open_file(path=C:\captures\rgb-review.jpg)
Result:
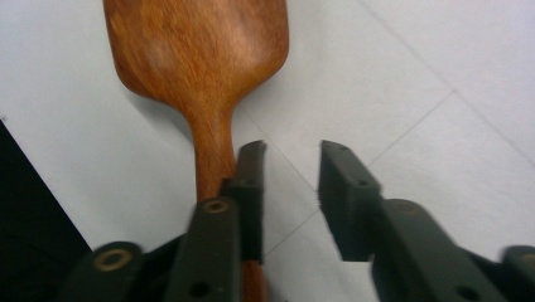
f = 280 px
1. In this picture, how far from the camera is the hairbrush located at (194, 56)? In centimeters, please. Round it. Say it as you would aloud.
Twelve centimetres
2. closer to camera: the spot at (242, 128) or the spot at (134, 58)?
The spot at (134, 58)
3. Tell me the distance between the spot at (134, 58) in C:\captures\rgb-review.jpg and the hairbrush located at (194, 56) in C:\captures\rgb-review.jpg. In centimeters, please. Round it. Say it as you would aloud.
Three centimetres
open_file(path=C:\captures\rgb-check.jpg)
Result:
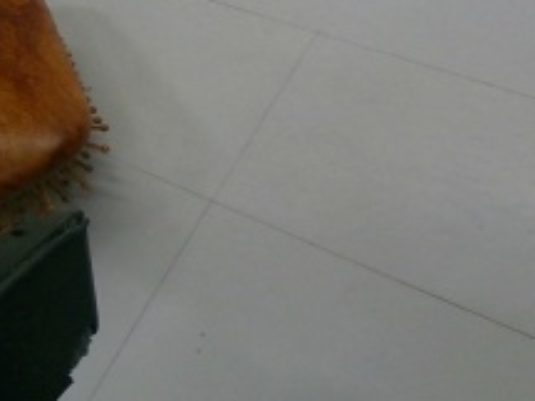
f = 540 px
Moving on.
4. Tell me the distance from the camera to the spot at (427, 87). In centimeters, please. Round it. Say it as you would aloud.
Twenty-two centimetres
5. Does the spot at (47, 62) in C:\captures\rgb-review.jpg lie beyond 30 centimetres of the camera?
No
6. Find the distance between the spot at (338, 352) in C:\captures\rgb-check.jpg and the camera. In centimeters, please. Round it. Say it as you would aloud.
Eighteen centimetres
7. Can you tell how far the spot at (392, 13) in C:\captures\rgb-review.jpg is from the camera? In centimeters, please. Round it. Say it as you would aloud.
Sixteen centimetres
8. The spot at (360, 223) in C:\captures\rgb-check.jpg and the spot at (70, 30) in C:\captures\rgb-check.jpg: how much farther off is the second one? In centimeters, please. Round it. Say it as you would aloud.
Seven centimetres
